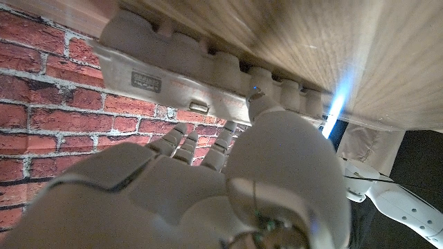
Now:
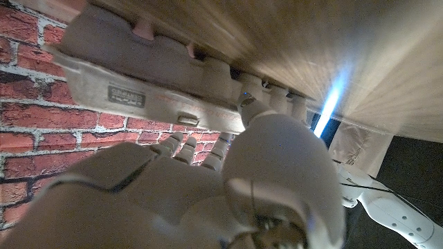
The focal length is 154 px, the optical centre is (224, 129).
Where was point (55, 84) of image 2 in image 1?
[76, 91]
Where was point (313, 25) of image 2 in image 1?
[310, 10]
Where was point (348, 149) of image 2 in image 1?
[357, 151]
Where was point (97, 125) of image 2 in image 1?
[112, 129]
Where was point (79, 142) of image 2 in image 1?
[95, 144]
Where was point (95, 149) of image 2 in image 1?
hidden
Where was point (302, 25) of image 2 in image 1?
[303, 10]
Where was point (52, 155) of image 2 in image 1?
[72, 156]
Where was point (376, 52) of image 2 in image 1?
[357, 26]
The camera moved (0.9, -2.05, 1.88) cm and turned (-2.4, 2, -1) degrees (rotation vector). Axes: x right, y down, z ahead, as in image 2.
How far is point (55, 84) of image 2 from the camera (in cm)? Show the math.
Match in image 1: (76, 91)
Lens distortion: small
Corrected for the turn = (76, 91) rotated by (2.4, -2, 1) degrees = (64, 80)
Parallax in x = 64 − 55 = 9 px, too small to triangulate
Depth ≈ 43.6 cm
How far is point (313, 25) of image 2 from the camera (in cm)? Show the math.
Match in image 1: (310, 10)
Lens distortion: small, but non-square pixels can throw off triangulation
Depth ≈ 4.5 cm
